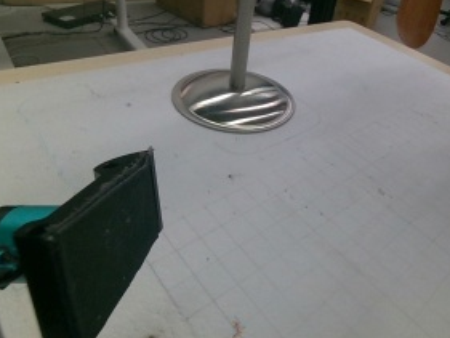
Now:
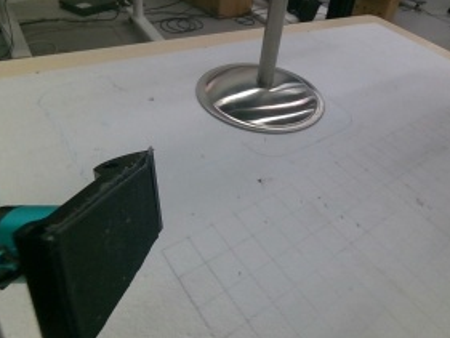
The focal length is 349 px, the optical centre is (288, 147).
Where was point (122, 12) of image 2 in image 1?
[106, 23]
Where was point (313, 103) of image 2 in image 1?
[284, 105]
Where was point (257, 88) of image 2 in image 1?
[230, 93]
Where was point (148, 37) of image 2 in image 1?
[132, 47]
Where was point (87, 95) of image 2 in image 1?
[66, 102]
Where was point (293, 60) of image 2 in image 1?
[268, 64]
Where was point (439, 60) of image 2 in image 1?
[409, 61]
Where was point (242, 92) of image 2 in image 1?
[216, 96]
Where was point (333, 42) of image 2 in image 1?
[307, 47]
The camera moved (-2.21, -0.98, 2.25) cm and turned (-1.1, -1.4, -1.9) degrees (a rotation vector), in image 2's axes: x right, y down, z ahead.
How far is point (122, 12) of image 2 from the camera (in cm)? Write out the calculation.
In image 1: (106, 23)
Lens distortion: small
With the camera's turn undone = (106, 23) rotated by (1.1, 1.4, 1.9) degrees = (120, 11)
Shift in x = 120 - 122 = -2 px, too small to triangulate
Depth by eye: about 203.2 cm
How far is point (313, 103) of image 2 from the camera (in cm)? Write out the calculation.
In image 1: (284, 105)
Lens distortion: small
With the camera's turn undone = (284, 105) rotated by (1.1, 1.4, 1.9) degrees = (294, 98)
Shift in x = 294 - 313 = -19 px
Pixels from centre = 294 - 288 = 6 px
Depth = (focal length * move right - pixels from centre * move ahead) / shift = (349 * (-2.21) - 6 * 2.25) / (-19) = (-771.29 - 13.5) / (-19) = -784.79 / (-19) = 41.3 cm
